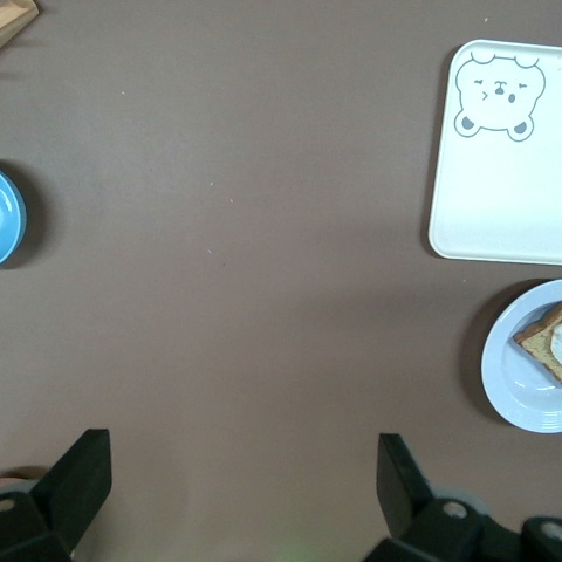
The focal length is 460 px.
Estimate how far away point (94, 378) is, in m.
0.611
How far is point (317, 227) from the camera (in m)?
0.587
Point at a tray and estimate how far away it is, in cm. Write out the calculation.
Position in the image: (540, 182)
Endpoints: (536, 262), (549, 47)
Span in the image = √((549 − 536)² + (262 − 47)²) = 215 px
Physical span ≈ 26.8 cm
Distance = focal length × physical span ÷ span in the image = 460 × 26.8 ÷ 215 = 57.3 cm
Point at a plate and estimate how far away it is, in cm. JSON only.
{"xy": [523, 392], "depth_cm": 63.1}
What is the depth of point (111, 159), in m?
0.557
